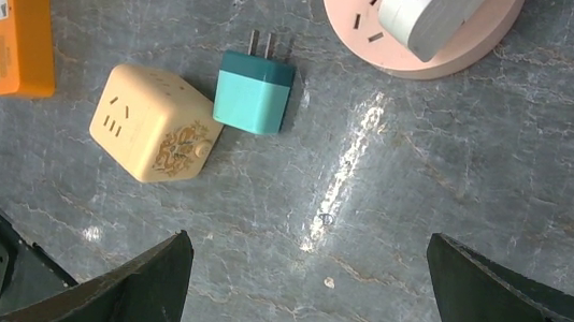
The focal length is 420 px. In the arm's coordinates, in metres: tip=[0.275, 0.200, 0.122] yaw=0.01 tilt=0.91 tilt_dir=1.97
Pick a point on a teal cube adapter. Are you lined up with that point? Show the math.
Teal cube adapter: pixel (254, 84)
Spot straight below the gripper: (393, 215)
Error right in the picture ~ -0.076 m
Error up in the picture ~ 0.078 m
Picture right, in the arm's axes = (cos(yaw), sin(yaw)) = (cos(0.01), sin(0.01)) = (1.000, 0.010)
Picture up, in the arm's axes = (-sin(yaw), cos(yaw)) = (-0.010, 1.000)
Move = error right * picture right + error up * picture up = -0.076 * (1.000, 0.010) + 0.078 * (-0.010, 1.000) = (-0.077, 0.077) m
Goal = tip + move = (0.275, 0.200) + (-0.077, 0.077) = (0.198, 0.277) m
Length of the move = sqrt((-0.077)**2 + 0.077**2) = 0.109 m
Lined up (within 0.02 m)? 0.109 >= 0.02, so no
